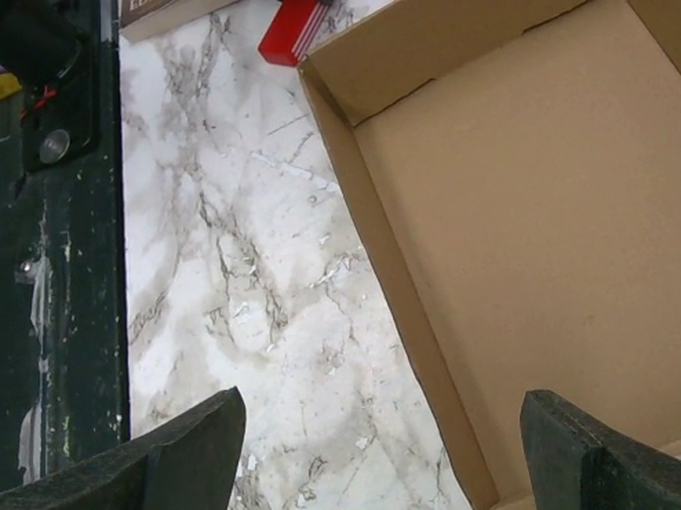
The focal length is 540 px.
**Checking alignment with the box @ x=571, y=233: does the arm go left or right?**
right

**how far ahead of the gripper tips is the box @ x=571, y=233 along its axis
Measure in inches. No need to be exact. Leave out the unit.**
6

